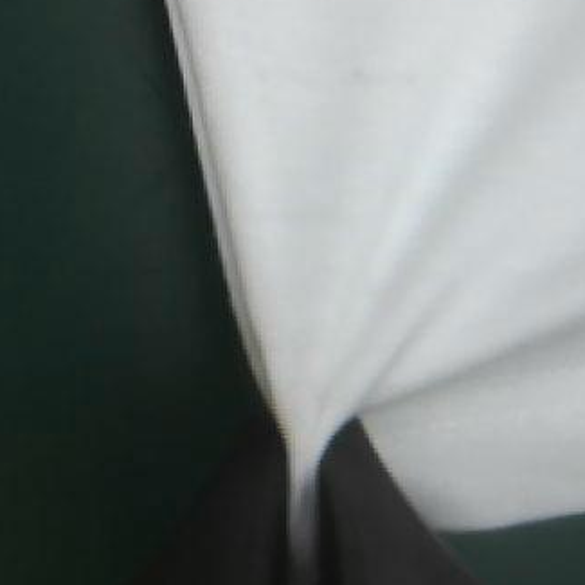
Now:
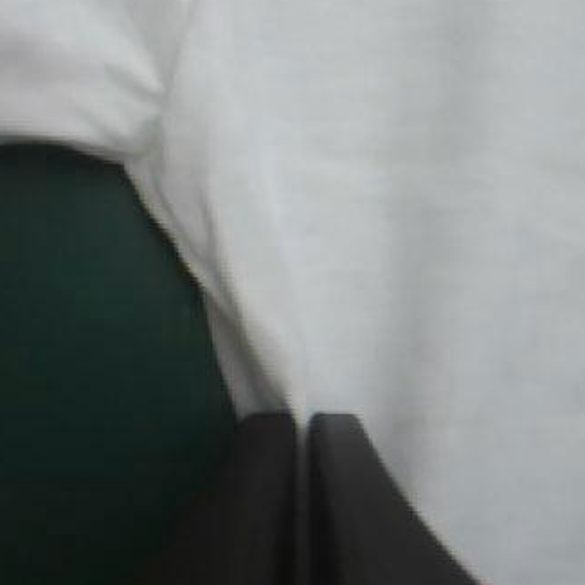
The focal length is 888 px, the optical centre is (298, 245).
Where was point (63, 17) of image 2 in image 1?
out of view
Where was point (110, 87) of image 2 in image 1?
out of view
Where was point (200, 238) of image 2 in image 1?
out of view
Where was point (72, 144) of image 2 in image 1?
out of view
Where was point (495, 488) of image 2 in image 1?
out of view
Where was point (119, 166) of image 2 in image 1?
out of view
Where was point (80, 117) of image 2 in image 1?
out of view
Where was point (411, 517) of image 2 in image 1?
on the gripper
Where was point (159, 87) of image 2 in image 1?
out of view
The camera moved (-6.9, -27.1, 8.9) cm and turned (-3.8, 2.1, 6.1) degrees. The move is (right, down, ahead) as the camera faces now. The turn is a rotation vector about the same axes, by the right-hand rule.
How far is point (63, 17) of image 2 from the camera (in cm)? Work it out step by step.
In image 1: out of view, so can't triangulate
Estimated depth ≈ 12.1 cm
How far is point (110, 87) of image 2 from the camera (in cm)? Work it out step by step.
In image 1: out of view, so can't triangulate
Estimated depth ≈ 12.1 cm
